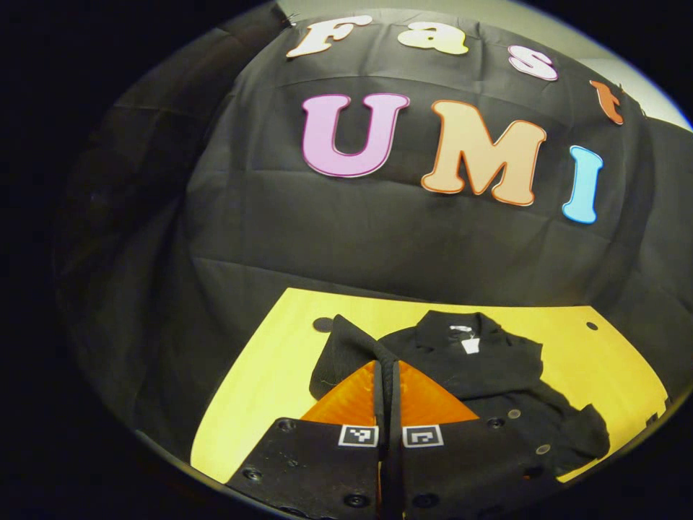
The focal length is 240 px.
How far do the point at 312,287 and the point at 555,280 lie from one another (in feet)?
2.512

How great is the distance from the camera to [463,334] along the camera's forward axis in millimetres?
407

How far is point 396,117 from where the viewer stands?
472mm

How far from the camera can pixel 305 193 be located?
606 mm

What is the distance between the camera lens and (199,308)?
0.682 meters

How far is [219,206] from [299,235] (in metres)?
0.308

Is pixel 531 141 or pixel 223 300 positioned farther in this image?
pixel 223 300

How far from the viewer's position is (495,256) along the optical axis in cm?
53.5

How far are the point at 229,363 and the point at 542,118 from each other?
145.0 cm

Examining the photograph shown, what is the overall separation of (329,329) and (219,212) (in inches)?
21.55

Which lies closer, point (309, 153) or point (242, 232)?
point (309, 153)

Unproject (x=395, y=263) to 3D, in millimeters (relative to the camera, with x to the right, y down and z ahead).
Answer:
(132, 12, 613)

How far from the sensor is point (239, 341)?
77.6 cm

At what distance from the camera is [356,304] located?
54.9 centimetres

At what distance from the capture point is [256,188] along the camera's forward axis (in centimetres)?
63.0

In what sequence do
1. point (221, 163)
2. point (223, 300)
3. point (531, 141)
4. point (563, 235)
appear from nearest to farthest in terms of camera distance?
point (531, 141), point (563, 235), point (221, 163), point (223, 300)

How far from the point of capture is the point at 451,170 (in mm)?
484

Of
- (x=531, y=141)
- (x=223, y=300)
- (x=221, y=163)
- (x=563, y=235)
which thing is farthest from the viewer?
(x=223, y=300)

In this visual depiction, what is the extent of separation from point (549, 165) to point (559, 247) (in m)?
0.283

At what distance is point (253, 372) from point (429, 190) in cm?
58.5

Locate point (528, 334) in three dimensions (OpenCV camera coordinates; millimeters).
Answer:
(452, 221, 417)

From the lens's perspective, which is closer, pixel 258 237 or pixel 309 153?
pixel 309 153

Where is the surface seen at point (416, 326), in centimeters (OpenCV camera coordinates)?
(14.7, 16.2, 45.4)
